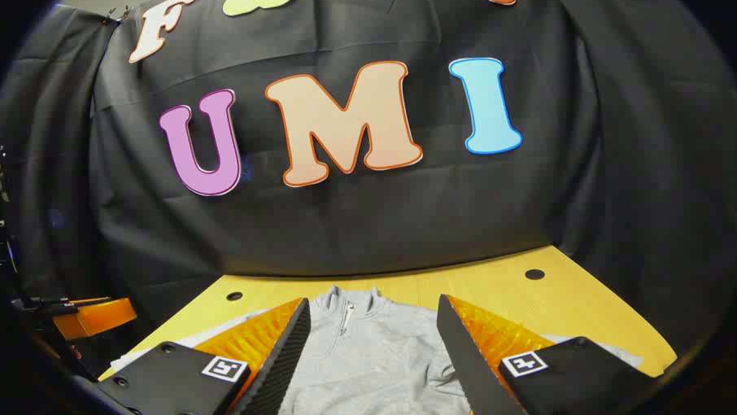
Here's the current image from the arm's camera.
**Question:** Please report the distance between the lens and point (505, 45).
**Answer:** 22.4 in

**Question:** What distance is there between point (407, 378) and point (379, 265)?
**Answer:** 15.9 in

**Question:** Identify whichever of point (292, 220) and point (361, 75) lies farther from the camera.
**Answer:** point (292, 220)

